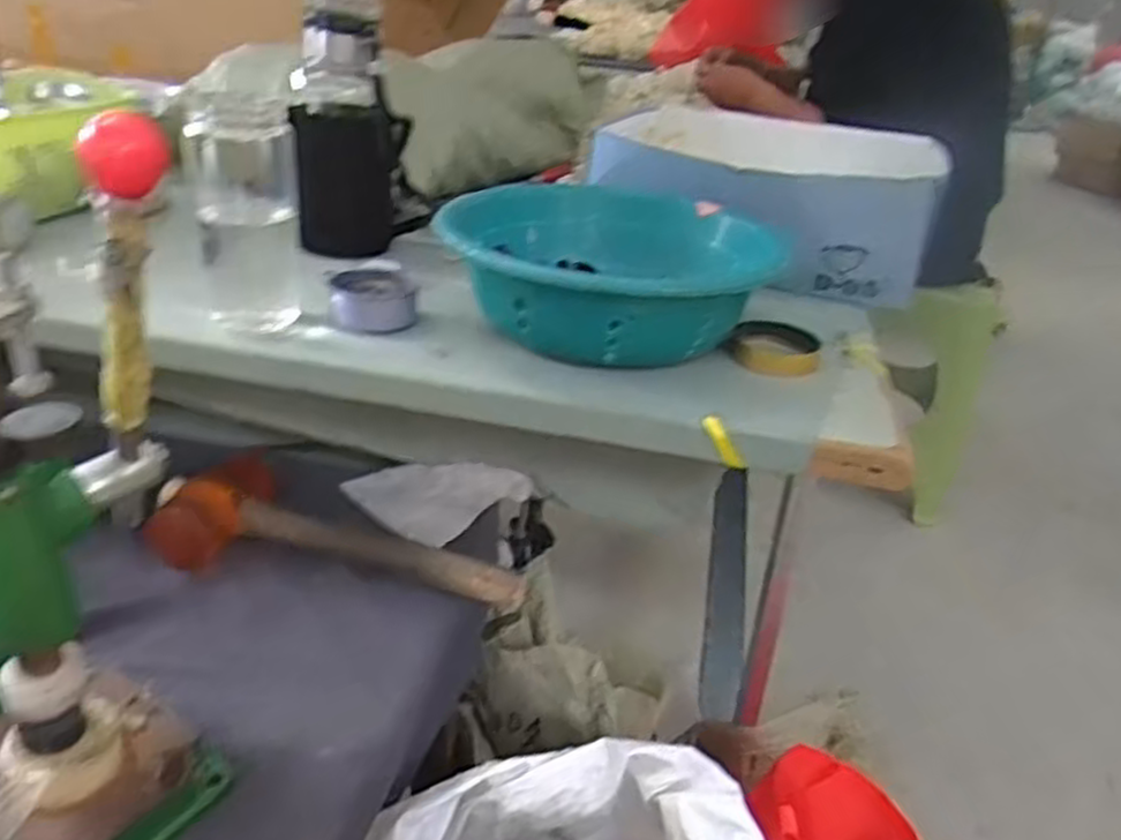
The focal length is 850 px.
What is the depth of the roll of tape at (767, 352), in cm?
67.5
